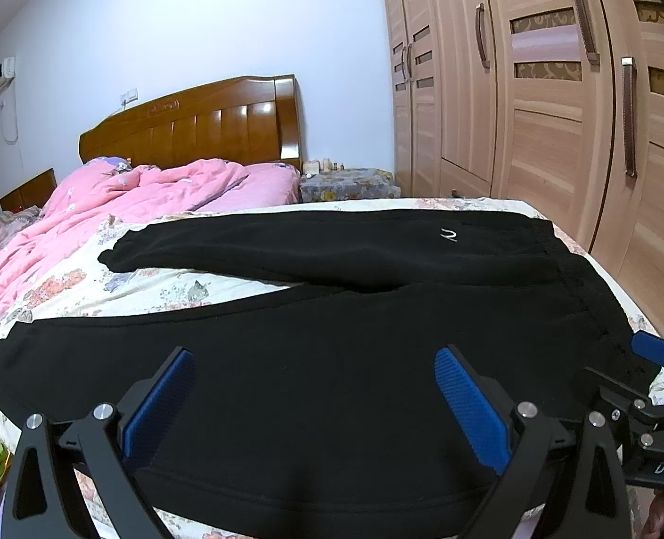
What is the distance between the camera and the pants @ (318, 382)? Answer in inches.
9 in

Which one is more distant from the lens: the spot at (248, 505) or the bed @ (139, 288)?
the bed @ (139, 288)

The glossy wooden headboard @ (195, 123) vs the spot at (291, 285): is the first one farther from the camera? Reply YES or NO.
YES

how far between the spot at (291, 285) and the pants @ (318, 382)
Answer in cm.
15 cm

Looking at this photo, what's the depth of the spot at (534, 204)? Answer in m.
0.54 m

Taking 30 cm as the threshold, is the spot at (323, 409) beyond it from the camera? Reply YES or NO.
NO

